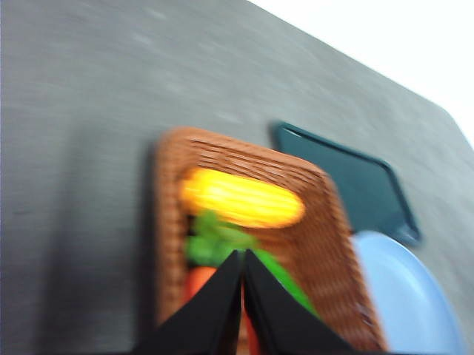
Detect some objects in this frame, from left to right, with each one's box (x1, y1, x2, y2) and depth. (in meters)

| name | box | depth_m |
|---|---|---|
| brown basket | [155, 127, 387, 351] | 0.345 |
| yellow toy corn | [181, 168, 304, 228] | 0.293 |
| green toy vegetable | [185, 210, 318, 317] | 0.254 |
| dark green tray | [275, 123, 421, 245] | 0.535 |
| light blue plate | [353, 231, 467, 355] | 0.427 |

